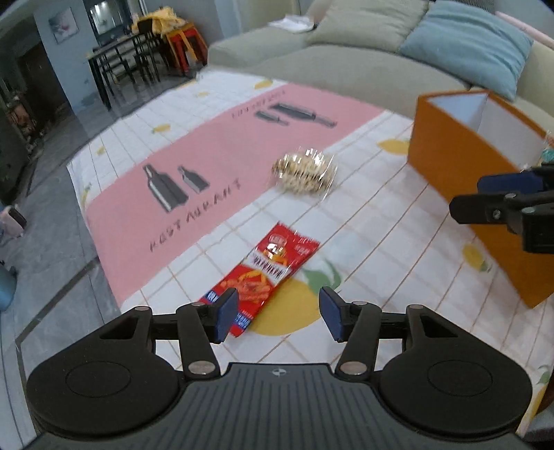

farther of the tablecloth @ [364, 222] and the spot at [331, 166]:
The spot at [331, 166].
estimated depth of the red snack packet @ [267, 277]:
261 mm.
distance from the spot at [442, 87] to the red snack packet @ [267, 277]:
686 mm.
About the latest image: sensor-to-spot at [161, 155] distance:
469 mm.
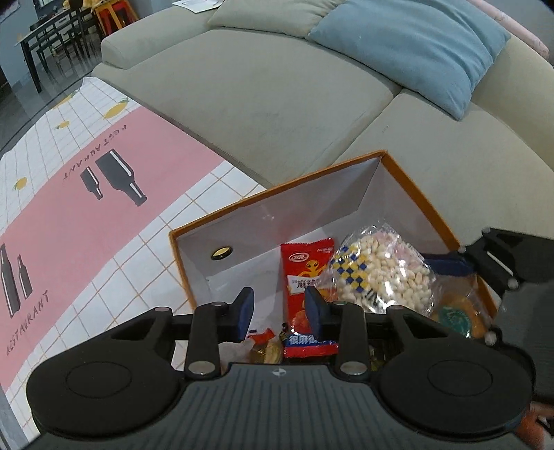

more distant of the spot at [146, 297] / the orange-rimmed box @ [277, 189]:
The spot at [146, 297].
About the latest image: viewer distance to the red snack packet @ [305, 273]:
266 mm.
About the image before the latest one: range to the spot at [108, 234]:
357 mm.
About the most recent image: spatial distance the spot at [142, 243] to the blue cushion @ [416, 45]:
635 mm.
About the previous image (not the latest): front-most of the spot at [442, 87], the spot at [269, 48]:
The spot at [442, 87].
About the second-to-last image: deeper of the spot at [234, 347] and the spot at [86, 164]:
The spot at [86, 164].
